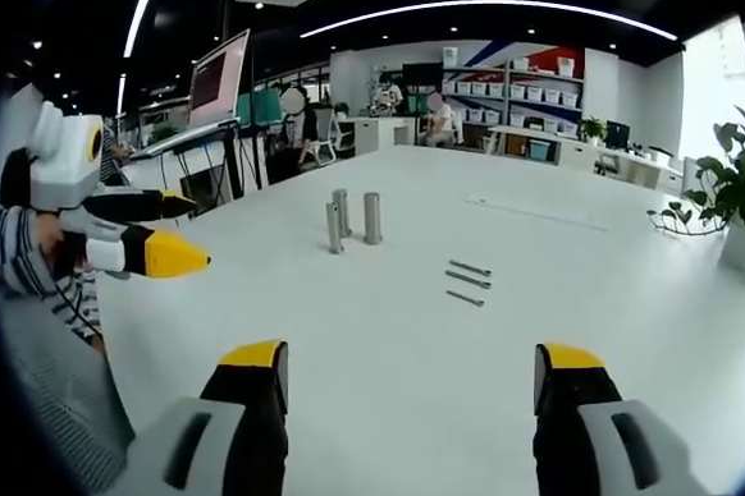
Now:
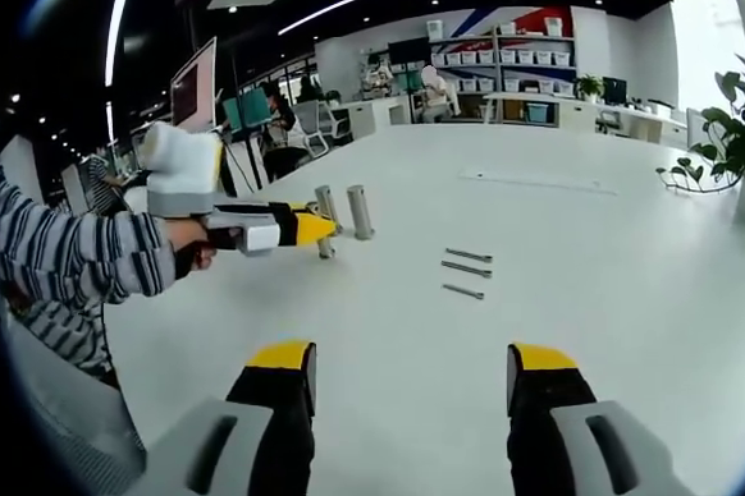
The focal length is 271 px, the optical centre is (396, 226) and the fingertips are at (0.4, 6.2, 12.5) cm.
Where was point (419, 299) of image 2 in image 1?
[420, 306]
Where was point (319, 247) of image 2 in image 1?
[330, 245]
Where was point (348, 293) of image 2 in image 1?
[355, 290]
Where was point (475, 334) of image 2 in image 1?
[475, 342]
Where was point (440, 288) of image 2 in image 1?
[443, 294]
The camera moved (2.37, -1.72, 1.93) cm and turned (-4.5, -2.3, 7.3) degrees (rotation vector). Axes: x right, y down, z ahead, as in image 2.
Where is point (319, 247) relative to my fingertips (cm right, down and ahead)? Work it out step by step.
Same point in image 1: (330, 245)
Lens distortion: small
Without the rotation = (330, 245) rotated by (4.5, 2.3, -7.3) degrees = (343, 231)
Parallax in x = 343 − 319 = 24 px
Pixels from centre = 343 − 396 = -53 px
Depth = (focal length × move right − pixels from centre × move ahead) ÷ parallax = (271 × 2.37 − (-53) × 1.93) ÷ 24 = (642.27 − (-102.29)) ÷ 24 = 744.56 ÷ 24 = 31.0 cm
Right of the camera ≈ -9.1 cm
Down from the camera ≈ 2.4 cm
Offset = (right, down, depth) − fingertips = (-9.1, 2.4, 31.0) − (0.4, 6.2, 12.5) = (-9.5, -3.8, 18.5) cm
Between the fingers? no
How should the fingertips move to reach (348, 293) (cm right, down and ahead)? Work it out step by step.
Same point in image 1: (355, 290)
Lens distortion: small
Without the rotation = (355, 290) rotated by (4.5, 2.3, -7.3) degrees = (374, 272)
Parallax in x = 374 − 348 = 26 px
Pixels from centre = 374 − 396 = -22 px
Depth = (focal length × move right − pixels from centre × move ahead) ÷ parallax = (271 × 2.37 − (-22) × 1.93) ÷ 26 = (642.27 − (-42.46)) ÷ 26 = 684.73 ÷ 26 = 26.3 cm
Right of the camera ≈ -4.8 cm
Down from the camera ≈ 6.7 cm
Offset = (right, down, depth) − fingertips = (-4.8, 6.7, 26.3) − (0.4, 6.2, 12.5) = (-5.2, 0.5, 13.8) cm
Between the fingers? no
